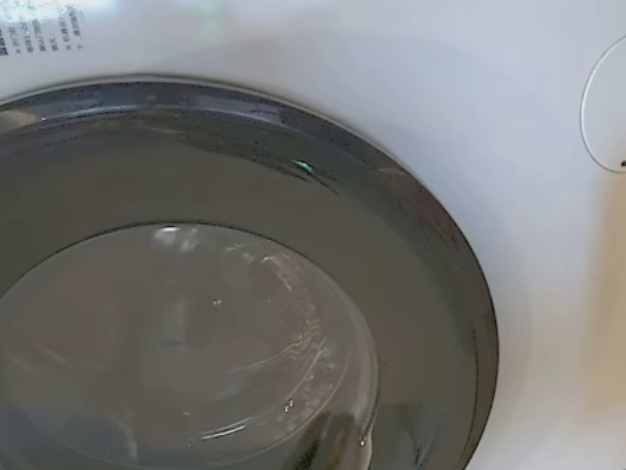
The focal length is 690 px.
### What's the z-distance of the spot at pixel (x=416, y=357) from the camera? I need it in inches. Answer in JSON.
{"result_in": 22.3}

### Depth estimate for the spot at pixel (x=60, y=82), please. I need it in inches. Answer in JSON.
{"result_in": 18.9}

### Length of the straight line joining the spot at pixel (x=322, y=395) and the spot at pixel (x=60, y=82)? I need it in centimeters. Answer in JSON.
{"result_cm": 31.2}

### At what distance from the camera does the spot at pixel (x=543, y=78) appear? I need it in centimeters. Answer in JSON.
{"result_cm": 52.2}

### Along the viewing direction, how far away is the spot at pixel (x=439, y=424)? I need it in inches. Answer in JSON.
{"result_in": 23.3}

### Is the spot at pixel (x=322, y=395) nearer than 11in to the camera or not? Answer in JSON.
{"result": false}

